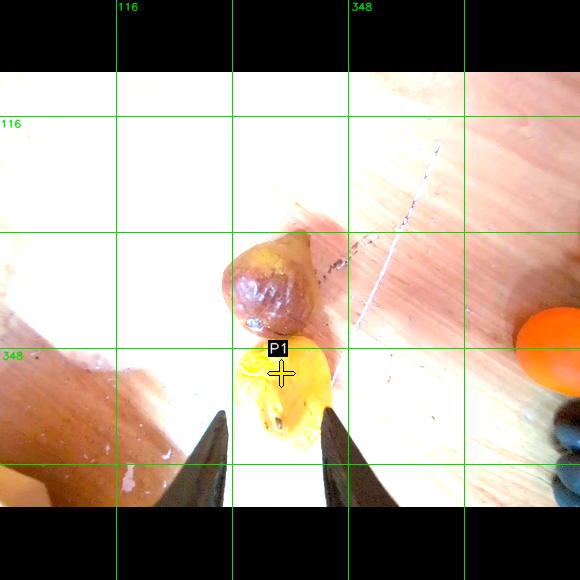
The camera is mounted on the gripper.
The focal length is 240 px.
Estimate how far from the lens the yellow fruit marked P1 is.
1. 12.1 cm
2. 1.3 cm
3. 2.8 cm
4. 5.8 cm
1. 12.1 cm
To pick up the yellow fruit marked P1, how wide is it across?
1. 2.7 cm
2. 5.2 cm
2. 5.2 cm
